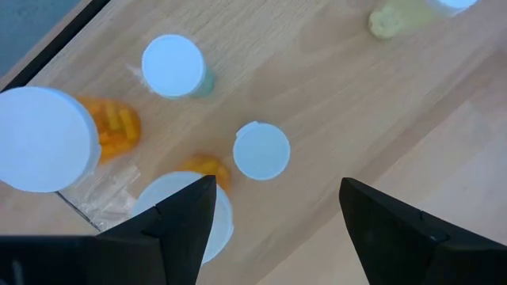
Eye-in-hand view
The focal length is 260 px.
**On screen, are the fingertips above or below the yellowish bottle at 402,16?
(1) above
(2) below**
(2)

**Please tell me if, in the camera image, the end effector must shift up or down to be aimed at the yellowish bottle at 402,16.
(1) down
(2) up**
(2)

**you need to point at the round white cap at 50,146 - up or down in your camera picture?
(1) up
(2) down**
(1)

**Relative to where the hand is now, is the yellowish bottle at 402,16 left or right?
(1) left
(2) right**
(2)

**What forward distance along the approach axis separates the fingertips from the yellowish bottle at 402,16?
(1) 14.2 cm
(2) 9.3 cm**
(2)

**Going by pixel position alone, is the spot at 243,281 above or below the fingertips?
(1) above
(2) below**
(2)

